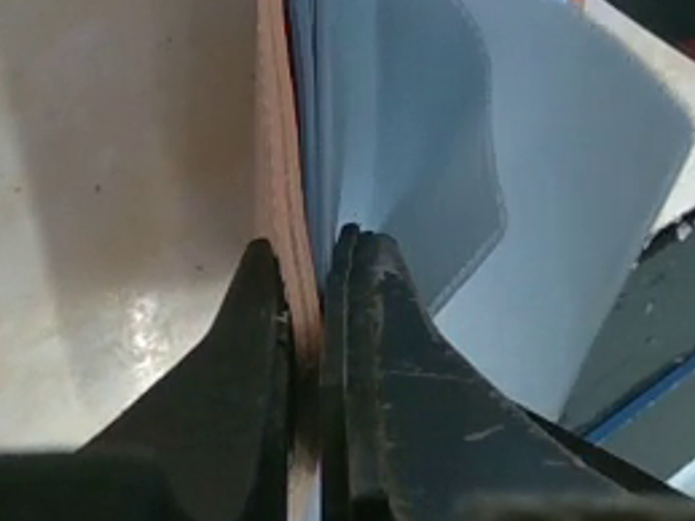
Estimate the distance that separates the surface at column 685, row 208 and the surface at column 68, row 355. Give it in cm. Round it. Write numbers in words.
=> Twenty centimetres.
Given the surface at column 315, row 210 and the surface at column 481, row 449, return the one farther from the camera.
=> The surface at column 315, row 210.
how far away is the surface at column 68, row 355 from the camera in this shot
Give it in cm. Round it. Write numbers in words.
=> Twenty-two centimetres.
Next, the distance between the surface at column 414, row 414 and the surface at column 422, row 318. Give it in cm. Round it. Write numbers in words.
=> Three centimetres.
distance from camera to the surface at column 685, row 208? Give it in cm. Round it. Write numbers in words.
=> Thirty-four centimetres.
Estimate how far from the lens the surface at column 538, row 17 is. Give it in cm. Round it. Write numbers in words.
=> Seventeen centimetres.
